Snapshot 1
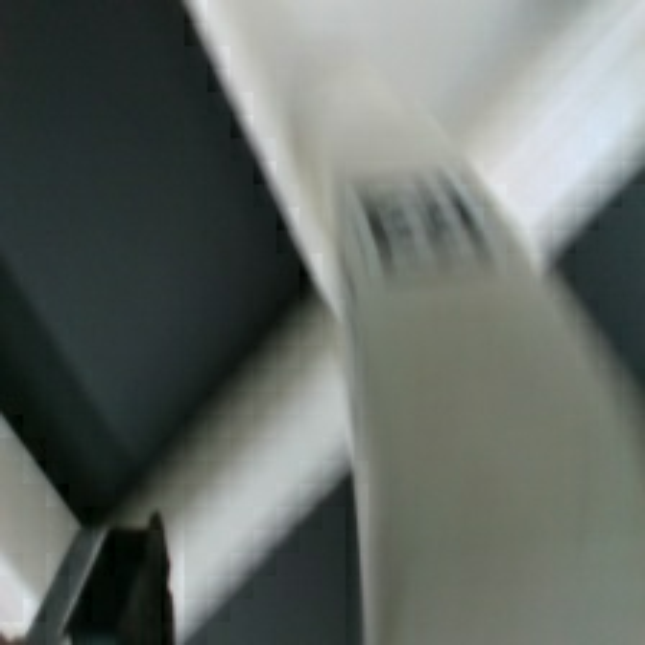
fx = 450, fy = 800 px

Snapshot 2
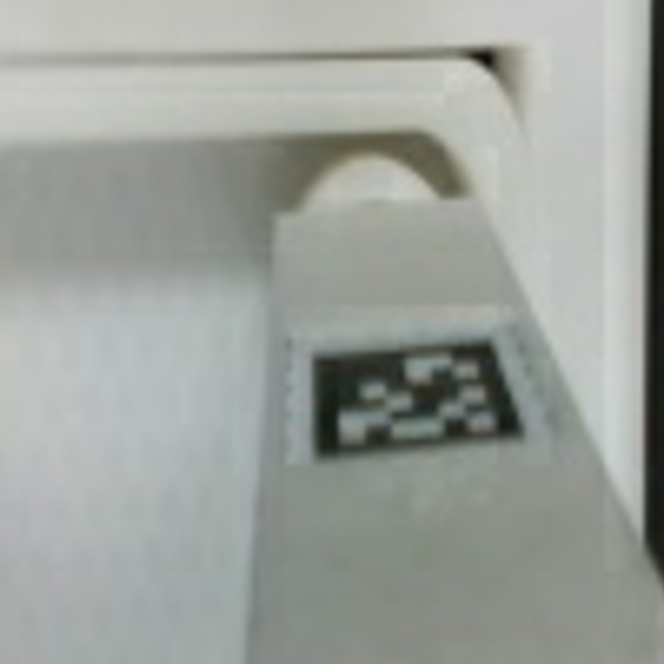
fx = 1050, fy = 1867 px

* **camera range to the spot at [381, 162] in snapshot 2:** 17.7 cm.
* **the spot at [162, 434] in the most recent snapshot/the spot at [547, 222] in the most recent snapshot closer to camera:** The spot at [547, 222] in the most recent snapshot.
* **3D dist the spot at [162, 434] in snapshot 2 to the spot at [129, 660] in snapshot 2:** 2.6 cm.
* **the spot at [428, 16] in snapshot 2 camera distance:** 17.1 cm.
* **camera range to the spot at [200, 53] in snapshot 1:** 16.0 cm.
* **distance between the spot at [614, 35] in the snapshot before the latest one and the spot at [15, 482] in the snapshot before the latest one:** 25.6 cm.
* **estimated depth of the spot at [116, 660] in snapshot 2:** 20.3 cm.
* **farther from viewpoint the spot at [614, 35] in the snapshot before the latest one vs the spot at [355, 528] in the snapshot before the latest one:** The spot at [355, 528] in the snapshot before the latest one.
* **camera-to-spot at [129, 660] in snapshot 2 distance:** 20.3 cm.
